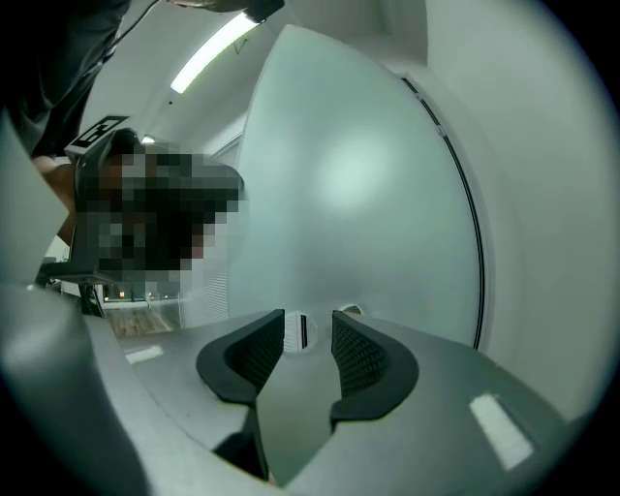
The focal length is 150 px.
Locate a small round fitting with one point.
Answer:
(302,332)

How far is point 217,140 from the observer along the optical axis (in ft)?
4.508

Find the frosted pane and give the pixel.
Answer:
(358, 185)
